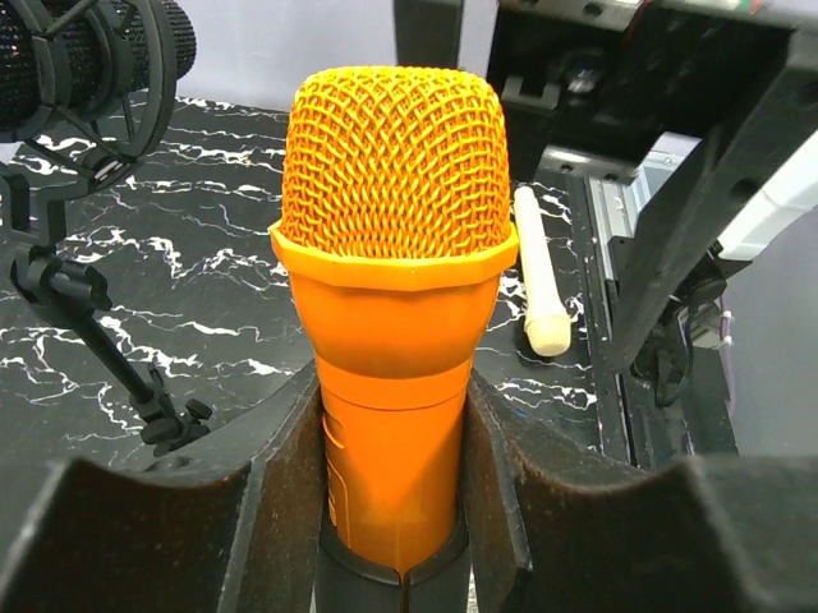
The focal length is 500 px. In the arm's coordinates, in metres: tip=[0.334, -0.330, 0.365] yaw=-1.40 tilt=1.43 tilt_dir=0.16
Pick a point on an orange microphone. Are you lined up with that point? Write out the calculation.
Orange microphone: pixel (393, 236)
Spot straight below the gripper: (393, 371)
Offset right in the image ≈ -0.008 m
Offset up in the image ≈ -0.006 m, after correcting for the viewing angle (in raw pixels, the point is above the landing spot)
Image right, in the arm's axes = (cos(yaw), sin(yaw)) = (cos(-1.40), sin(-1.40)) = (0.170, -0.985)
Image up, in the arm's axes = (-sin(yaw), cos(yaw)) = (0.985, 0.170)
Move = offset right · image right + offset up · image up = -0.008 · (0.170, -0.985) + (-0.006) · (0.985, 0.170) = (-0.007, 0.007) m
Target = tip + move = (0.334, -0.330) + (-0.007, 0.007) = (0.327, -0.323) m
Length of the move = √((-0.007)² + 0.007²) = 0.010 m
Lined up (within 0.02 m)? 0.010 < 0.02, so yes
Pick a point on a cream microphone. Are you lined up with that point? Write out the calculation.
Cream microphone: pixel (546, 318)
Spot straight below the gripper: (393, 371)
Offset right in the image ≈ 0.195 m
Offset up in the image ≈ 0.211 m
Image right, in the arm's axes = (cos(yaw), sin(yaw)) = (cos(-1.40), sin(-1.40)) = (0.170, -0.985)
Image up, in the arm's axes = (-sin(yaw), cos(yaw)) = (0.985, 0.170)
Move = offset right · image right + offset up · image up = 0.195 · (0.170, -0.985) + 0.211 · (0.985, 0.170) = (0.241, -0.156) m
Target = tip + move = (0.334, -0.330) + (0.241, -0.156) = (0.575, -0.486) m
Length of the move = √(0.241² + (-0.156)²) = 0.287 m
Lined up (within 0.02 m)? 0.287 ≥ 0.02, so no
